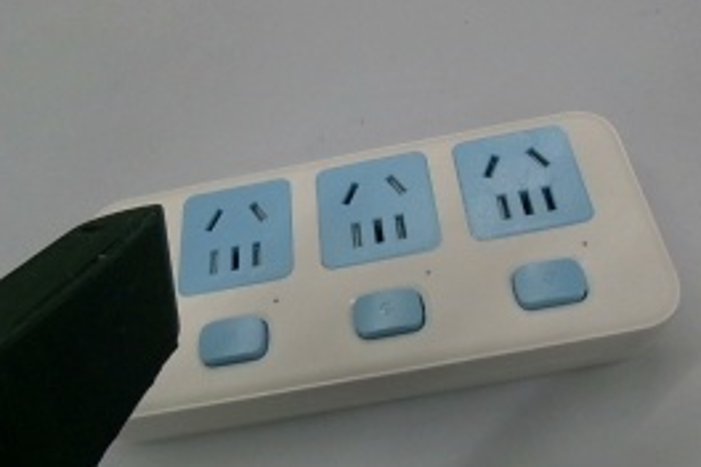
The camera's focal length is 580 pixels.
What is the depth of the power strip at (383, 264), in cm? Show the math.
Real size ~ 7.1 cm
Edge pixels: (363, 156), (407, 393)
Size in pixels = sqrt((407 - 363)**2 + (393 - 156)**2) = 241 px
Depth = focal length * real size / size in pixels = 580 * 7.1 / 241 = 17.1 cm
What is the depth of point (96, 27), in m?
0.274
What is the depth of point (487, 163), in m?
0.170
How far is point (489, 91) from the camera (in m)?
0.222
